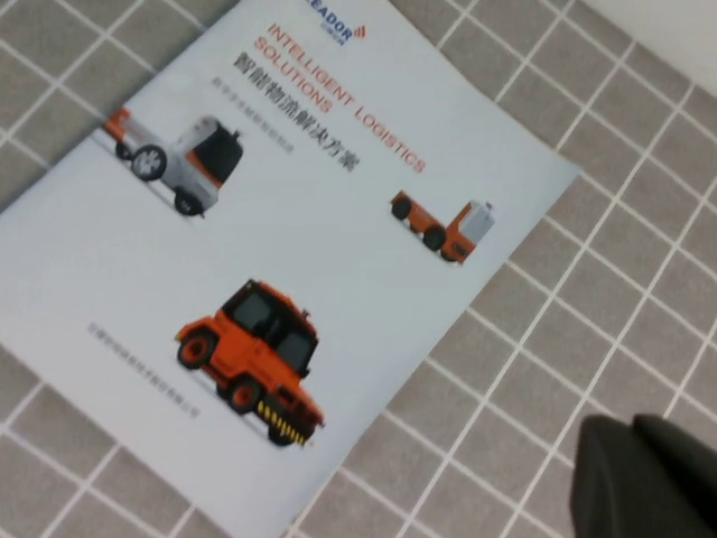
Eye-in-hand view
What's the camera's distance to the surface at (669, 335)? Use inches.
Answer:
17 in
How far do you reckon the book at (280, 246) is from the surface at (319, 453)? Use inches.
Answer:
5 in
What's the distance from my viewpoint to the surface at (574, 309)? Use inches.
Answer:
16 in
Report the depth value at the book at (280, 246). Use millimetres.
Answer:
378 mm
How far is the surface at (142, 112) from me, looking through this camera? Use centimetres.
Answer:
37 cm
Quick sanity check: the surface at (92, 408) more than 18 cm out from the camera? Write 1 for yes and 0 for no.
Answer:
1
